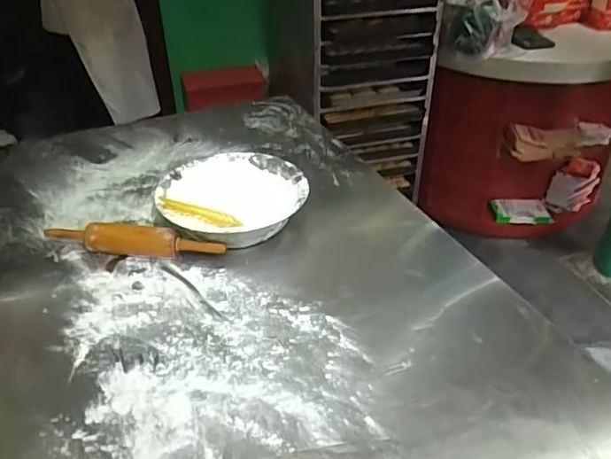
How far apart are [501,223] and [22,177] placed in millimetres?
1845

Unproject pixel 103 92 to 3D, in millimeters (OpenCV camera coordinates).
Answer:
(-844, -570, 2233)

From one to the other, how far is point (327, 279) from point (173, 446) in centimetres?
48.4

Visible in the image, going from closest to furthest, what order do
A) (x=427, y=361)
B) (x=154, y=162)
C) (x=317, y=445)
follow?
(x=317, y=445)
(x=427, y=361)
(x=154, y=162)

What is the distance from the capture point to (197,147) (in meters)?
1.337

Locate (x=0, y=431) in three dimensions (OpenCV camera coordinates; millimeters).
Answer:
(-384, 255, 674)

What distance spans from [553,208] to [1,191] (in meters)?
2.170

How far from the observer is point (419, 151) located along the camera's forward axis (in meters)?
2.275

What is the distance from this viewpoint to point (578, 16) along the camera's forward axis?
7.345ft

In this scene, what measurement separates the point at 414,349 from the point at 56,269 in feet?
2.097

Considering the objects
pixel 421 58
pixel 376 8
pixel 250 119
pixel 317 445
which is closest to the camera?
pixel 317 445

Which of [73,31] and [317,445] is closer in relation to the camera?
[317,445]

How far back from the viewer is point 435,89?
210.1 cm

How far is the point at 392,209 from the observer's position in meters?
1.151

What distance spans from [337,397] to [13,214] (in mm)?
772

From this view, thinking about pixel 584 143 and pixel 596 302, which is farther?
pixel 584 143

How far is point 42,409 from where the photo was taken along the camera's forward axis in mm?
701

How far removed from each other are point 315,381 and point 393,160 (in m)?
1.658

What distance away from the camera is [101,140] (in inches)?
55.60

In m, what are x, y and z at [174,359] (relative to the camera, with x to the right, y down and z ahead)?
(-0.191, 0.188, 0.778)

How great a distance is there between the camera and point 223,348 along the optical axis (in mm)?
796

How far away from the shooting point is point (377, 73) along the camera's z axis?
2.043 m

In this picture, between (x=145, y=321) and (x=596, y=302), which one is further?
(x=596, y=302)
